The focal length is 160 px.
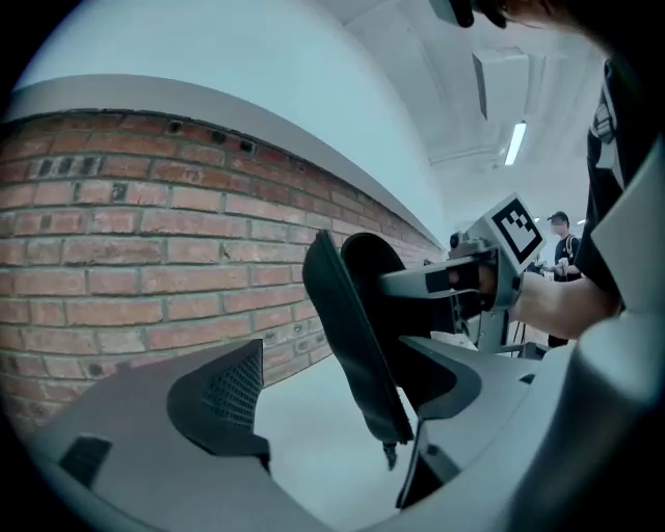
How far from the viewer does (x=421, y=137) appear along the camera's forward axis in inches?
76.16

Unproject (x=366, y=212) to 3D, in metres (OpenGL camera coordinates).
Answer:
(0.174, 0.262, -0.773)

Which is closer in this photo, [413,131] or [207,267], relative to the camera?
[207,267]

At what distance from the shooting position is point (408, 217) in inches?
41.14

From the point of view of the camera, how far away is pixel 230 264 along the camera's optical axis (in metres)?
0.33

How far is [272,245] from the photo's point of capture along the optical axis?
409 millimetres

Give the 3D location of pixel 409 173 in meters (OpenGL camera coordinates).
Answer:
(0.558, 0.653, -0.973)

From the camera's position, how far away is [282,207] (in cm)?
42.9

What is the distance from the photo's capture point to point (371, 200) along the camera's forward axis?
817mm

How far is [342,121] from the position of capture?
0.41m

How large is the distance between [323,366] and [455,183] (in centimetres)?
412.3

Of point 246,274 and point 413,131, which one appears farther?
point 413,131

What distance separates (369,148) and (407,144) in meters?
0.90

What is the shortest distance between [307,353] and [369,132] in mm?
889

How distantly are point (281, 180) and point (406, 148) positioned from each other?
1.15 m

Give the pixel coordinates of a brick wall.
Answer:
(125,269)

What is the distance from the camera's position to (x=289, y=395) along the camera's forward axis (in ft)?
1.15

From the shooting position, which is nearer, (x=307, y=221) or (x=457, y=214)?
(x=307, y=221)
